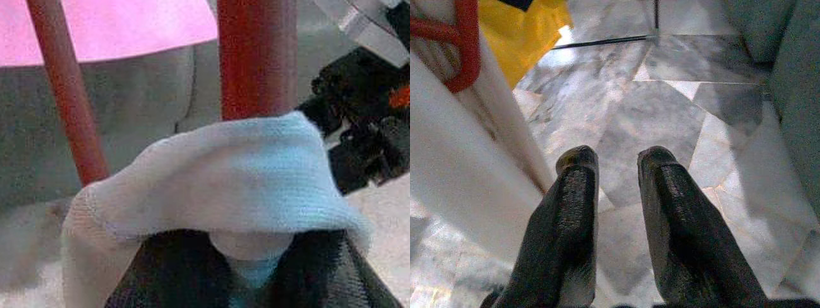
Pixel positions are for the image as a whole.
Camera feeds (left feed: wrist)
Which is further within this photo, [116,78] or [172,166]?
[116,78]

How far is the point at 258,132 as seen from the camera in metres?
0.068

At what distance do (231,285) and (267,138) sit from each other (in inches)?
0.84

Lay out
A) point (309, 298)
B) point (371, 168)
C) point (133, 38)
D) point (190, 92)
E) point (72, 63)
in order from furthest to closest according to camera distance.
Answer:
point (190, 92) → point (133, 38) → point (371, 168) → point (72, 63) → point (309, 298)

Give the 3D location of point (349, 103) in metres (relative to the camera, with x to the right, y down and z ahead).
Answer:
(0.067, -0.023, 0.237)

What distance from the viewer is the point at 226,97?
0.259ft

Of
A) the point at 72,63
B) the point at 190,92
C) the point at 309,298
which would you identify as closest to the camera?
the point at 309,298

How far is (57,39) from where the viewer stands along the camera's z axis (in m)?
0.157

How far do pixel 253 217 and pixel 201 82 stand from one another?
0.670 metres

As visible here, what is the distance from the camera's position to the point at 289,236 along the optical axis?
6.9cm

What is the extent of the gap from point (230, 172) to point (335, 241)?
17mm

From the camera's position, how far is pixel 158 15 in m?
0.630

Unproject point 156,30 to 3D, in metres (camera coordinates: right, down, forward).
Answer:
(-0.057, -0.146, 0.610)

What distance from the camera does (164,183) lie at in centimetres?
7.3

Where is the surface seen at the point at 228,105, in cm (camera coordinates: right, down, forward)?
(0.4, -0.7, 7.9)

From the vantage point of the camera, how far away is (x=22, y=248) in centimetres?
87.7

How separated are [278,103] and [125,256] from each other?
3.4 centimetres

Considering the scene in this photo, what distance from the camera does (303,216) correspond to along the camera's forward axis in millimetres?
67

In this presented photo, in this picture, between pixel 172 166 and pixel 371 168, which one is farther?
pixel 371 168

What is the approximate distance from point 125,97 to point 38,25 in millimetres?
527

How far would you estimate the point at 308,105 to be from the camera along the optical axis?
26.7cm

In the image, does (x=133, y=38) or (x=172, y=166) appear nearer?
(x=172, y=166)
